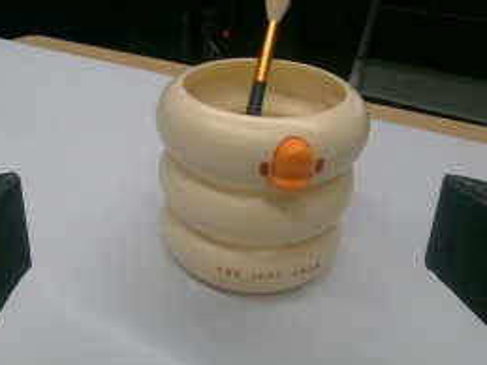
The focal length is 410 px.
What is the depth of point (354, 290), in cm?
22.0
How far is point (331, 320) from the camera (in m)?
0.204
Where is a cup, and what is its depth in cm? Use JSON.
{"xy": [256, 174], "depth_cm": 16.6}
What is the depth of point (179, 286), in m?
0.221
